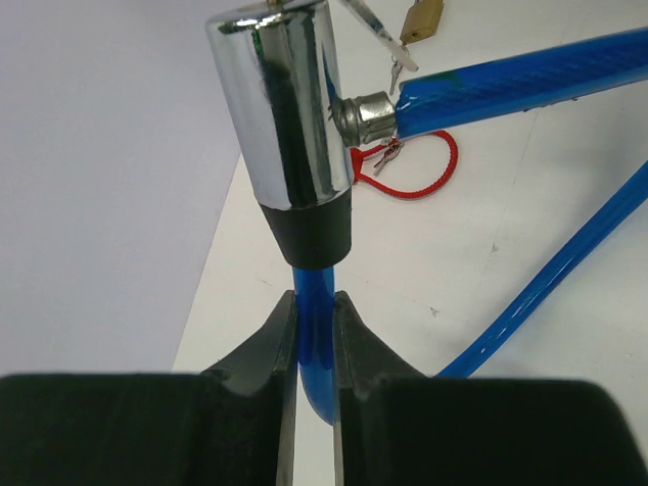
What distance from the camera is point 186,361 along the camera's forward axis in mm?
598

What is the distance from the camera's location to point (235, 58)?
0.238 feet

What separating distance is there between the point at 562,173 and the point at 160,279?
53.3 cm

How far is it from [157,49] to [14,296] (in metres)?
0.37

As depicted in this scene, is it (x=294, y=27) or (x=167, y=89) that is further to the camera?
(x=167, y=89)

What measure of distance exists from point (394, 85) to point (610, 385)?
0.29 meters

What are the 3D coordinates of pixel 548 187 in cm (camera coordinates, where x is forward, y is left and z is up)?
(24.3, -13.8, 3.4)

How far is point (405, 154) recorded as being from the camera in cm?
34.6

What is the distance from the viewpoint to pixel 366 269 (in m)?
0.35

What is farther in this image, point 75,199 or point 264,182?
point 75,199

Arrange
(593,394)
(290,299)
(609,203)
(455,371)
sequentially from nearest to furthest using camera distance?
(593,394) → (290,299) → (609,203) → (455,371)

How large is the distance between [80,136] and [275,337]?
1.709 feet

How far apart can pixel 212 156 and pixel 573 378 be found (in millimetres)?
534

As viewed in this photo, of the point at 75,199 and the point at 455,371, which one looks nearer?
the point at 455,371

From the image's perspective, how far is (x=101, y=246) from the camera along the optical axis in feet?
1.76

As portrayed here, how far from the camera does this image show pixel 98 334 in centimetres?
55.7

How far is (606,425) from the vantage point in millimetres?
31

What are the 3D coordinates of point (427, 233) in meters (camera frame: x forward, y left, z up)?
(0.307, -0.080, 0.007)

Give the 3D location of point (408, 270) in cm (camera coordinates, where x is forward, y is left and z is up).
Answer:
(31.3, -6.6, -2.1)

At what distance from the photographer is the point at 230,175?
24.50 inches

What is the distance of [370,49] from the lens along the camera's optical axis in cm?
42.5

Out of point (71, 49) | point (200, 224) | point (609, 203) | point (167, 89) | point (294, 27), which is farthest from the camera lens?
point (200, 224)

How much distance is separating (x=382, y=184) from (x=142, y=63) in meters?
0.38
